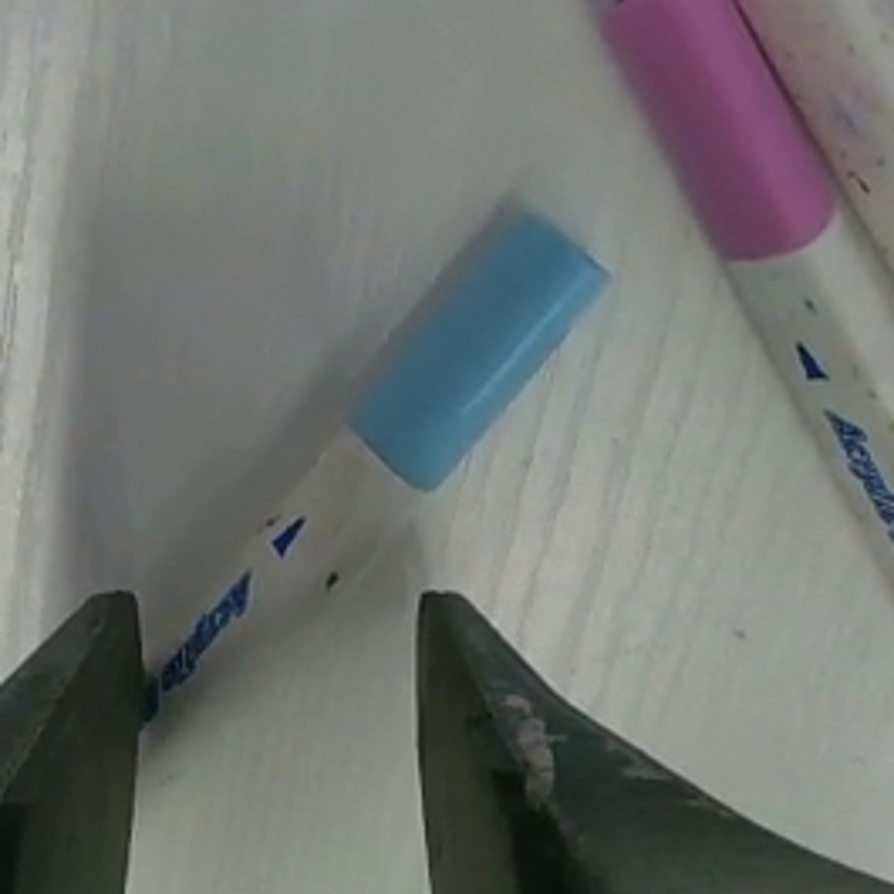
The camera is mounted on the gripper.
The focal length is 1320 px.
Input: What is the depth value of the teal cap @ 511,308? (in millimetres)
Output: 136 mm
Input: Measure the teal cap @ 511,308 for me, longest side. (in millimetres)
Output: 30 mm
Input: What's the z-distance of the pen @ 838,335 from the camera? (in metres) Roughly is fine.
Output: 0.14 m
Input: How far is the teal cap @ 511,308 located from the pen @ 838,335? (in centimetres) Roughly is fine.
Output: 3 cm
